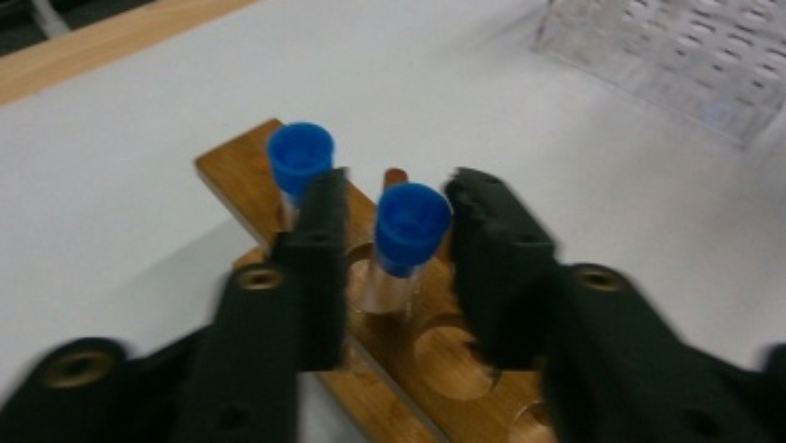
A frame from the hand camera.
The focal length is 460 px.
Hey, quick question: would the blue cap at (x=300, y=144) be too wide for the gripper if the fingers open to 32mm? no
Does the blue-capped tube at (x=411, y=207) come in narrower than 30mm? yes
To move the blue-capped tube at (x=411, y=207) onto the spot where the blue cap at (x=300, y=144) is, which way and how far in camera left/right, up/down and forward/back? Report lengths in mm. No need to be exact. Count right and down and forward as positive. -24, -14, 12
